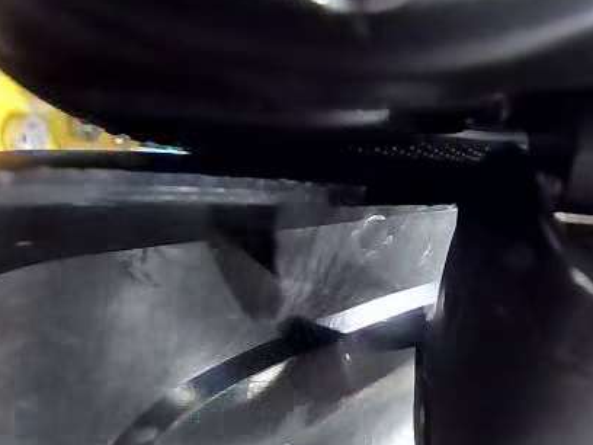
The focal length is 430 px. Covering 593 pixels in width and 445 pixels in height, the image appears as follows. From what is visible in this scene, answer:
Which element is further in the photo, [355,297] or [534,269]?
[355,297]

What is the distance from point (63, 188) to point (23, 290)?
0.019 m

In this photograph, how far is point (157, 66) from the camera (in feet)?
0.172

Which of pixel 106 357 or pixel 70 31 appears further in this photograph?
pixel 106 357

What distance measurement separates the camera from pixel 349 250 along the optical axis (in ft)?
0.285

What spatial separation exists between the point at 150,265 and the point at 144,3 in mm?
38

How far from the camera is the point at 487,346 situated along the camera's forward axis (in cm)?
5.7

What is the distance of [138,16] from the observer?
1.89 inches

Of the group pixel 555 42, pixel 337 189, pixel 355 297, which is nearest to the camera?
pixel 555 42

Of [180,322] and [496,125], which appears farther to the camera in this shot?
[180,322]

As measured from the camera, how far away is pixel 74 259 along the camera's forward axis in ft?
0.215

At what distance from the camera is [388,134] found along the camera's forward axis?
60 millimetres

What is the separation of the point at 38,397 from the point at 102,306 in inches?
0.76

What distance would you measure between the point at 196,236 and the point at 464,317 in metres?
0.042

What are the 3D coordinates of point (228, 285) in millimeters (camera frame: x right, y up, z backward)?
(-12, -11, -80)

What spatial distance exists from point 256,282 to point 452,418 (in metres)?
0.042

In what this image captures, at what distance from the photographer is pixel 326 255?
0.084 m

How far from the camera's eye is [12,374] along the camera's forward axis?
0.072 meters

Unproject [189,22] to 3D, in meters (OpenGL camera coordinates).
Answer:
(-0.011, 0.020, -0.048)

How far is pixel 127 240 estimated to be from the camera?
0.216 ft

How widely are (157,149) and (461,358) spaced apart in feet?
0.180

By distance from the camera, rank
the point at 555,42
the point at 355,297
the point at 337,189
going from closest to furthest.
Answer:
1. the point at 555,42
2. the point at 337,189
3. the point at 355,297

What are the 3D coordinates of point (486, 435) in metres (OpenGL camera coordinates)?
(0.029, -0.033, -0.062)
